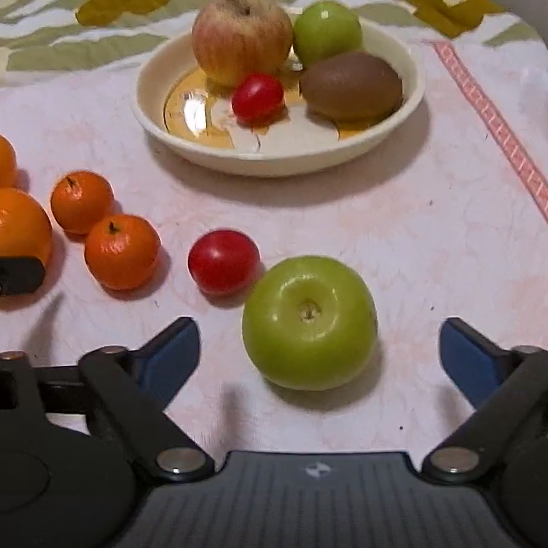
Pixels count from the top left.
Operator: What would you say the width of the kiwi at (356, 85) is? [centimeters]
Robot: Around 6.5 cm across.
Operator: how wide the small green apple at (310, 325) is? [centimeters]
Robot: That'd be about 5.0 cm.
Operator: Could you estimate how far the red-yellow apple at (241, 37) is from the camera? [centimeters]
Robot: Its depth is about 28.6 cm.
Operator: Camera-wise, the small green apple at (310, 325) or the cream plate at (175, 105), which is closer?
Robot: It looks like the small green apple is nearer.
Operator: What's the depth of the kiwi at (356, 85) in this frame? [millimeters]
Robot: Depth: 281 mm.
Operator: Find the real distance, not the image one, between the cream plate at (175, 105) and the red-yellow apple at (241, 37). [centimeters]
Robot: About 7.1 cm, straight-line.
